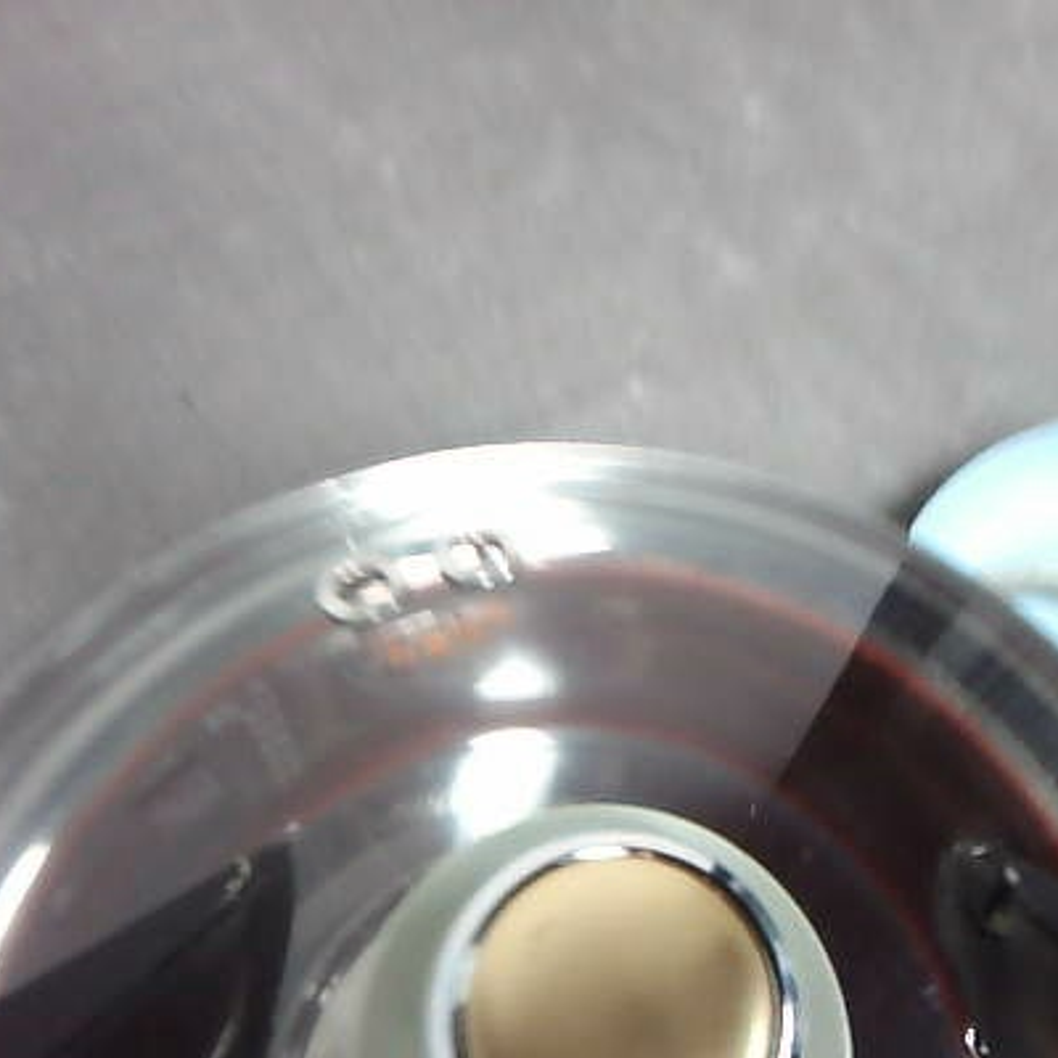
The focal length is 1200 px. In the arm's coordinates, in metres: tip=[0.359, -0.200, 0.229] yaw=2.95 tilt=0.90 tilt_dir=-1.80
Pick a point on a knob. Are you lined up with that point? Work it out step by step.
Knob: pixel (620, 1019)
Going straight down, the gripper lands at: (610, 946)
Offset right in the picture ~ 0.001 m
Offset up in the picture ~ -0.009 m
Picture right, in the arm's axes = (cos(yaw), sin(yaw)) = (cos(2.95), sin(2.95)) = (-0.982, 0.190)
Picture up, in the arm's axes = (-sin(yaw), cos(yaw)) = (-0.190, -0.982)
Move = offset right * picture right + offset up * picture up = 0.001 * (-0.982, 0.190) + (-0.009) * (-0.190, -0.982) = (0.001, 0.009) m
Goal = tip + move = (0.359, -0.200) + (0.001, 0.009) = (0.360, -0.191) m
Distance to move = sqrt(0.001**2 + 0.009**2) = 0.009 m
Lined up (within 0.02 m)? 0.009 < 0.02, so yes
